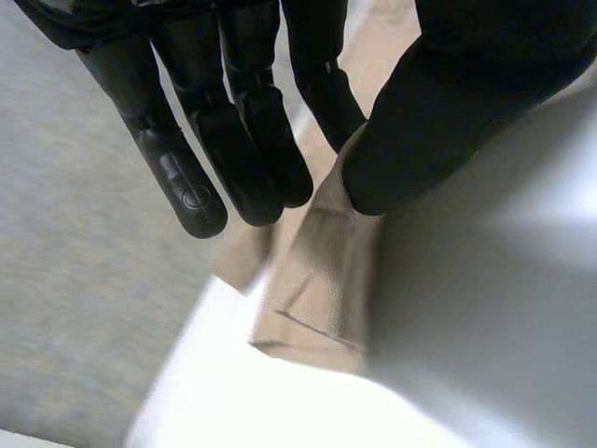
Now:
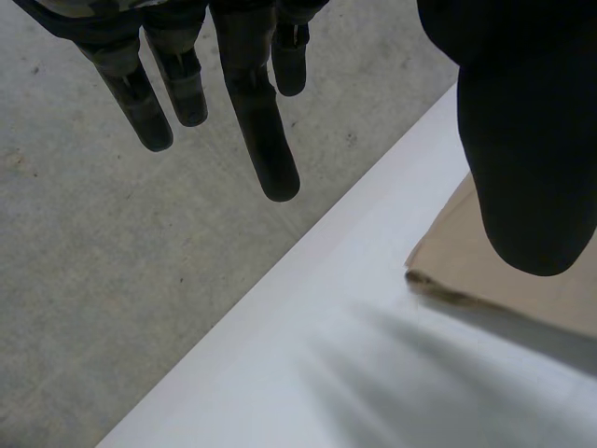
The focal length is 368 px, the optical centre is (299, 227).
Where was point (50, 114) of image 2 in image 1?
out of view
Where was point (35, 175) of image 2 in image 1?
out of view
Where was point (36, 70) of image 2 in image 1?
out of view
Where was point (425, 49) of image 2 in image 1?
out of view
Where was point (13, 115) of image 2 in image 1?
out of view
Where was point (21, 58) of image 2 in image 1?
out of view
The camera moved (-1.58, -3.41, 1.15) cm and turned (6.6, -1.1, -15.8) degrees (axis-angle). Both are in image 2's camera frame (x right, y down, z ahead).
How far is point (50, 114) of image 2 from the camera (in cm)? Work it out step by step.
Same point in image 1: out of view, so can't triangulate
Depth by eye ≈ 56.4 cm
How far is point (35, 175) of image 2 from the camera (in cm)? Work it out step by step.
Same point in image 1: out of view, so can't triangulate
Depth by eye ≈ 56.0 cm
